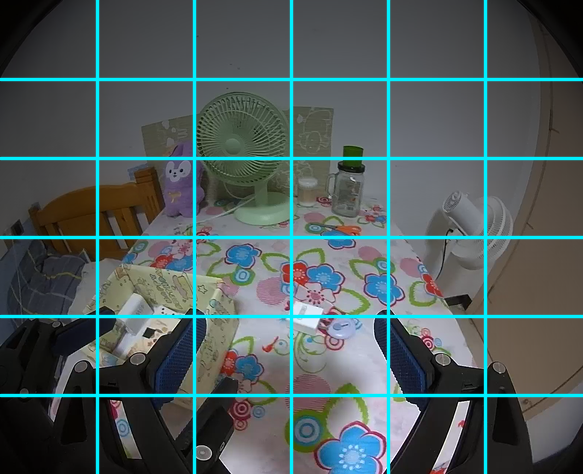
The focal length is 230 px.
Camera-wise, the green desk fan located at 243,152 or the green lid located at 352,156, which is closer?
The green desk fan

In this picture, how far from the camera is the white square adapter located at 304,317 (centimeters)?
30.6 centimeters

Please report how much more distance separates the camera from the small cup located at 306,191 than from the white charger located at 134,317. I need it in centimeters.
35.6 centimeters

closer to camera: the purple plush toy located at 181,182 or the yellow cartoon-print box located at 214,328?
The yellow cartoon-print box

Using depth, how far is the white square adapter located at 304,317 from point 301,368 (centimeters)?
7.4 centimeters

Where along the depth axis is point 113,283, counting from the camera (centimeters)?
26.2 centimeters

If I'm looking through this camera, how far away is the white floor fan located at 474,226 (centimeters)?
56.9 centimeters

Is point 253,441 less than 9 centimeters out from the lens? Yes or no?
No

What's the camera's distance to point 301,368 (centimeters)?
26.2 centimeters

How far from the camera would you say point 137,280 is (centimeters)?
29.1 centimeters

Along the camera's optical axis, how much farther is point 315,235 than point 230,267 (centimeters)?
9.3 centimeters

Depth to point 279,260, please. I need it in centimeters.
45.0 centimeters

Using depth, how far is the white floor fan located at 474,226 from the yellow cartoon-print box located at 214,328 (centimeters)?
78.9 centimeters

